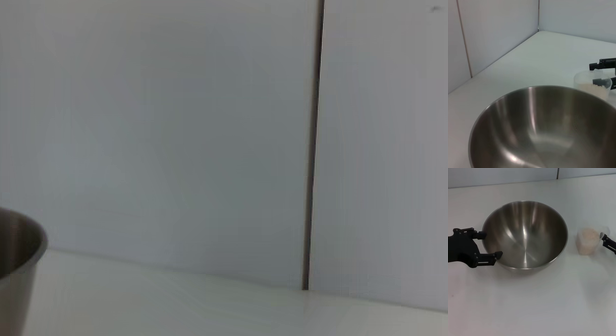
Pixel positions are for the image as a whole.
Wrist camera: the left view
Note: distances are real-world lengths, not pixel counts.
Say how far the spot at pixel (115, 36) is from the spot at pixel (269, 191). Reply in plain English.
Estimated: 17.5 centimeters.
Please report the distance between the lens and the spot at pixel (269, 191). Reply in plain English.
Approximately 47.3 centimeters.
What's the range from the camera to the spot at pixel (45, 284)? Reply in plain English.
Looks like 48.4 centimeters.
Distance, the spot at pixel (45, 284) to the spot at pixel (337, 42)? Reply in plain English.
About 28.8 centimeters, straight-line.
